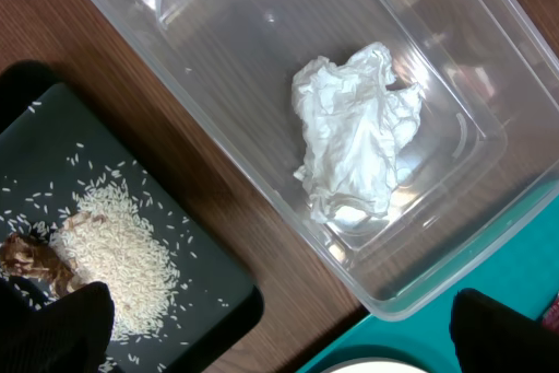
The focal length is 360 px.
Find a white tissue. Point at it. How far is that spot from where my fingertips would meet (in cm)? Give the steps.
Where the fingertips would meet: at (280, 302), depth ≈ 9.5 cm
White tissue: at (361, 120), depth ≈ 26.1 cm
Ahead = object depth - fingertip depth = 26.1 - 9.5 = 16.6 cm
Right of the fingertips ≈ 5.8 cm
Down from the fingertips ≈ -7.5 cm
Distance = √(ahead² + right² + down²) = √(16.6² + 5.8² + (-7.5)²) = 19.1 cm
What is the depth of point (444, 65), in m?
0.304
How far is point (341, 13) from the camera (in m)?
0.302
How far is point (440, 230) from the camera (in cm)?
32.7
